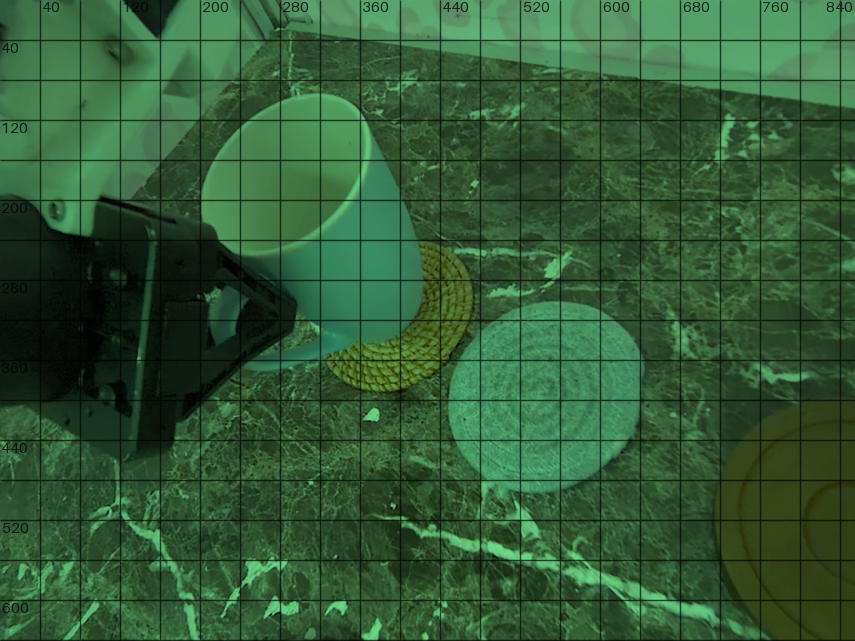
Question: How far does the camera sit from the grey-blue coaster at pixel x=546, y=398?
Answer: About 28.0cm

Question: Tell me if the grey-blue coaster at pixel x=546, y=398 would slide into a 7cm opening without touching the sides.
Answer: No

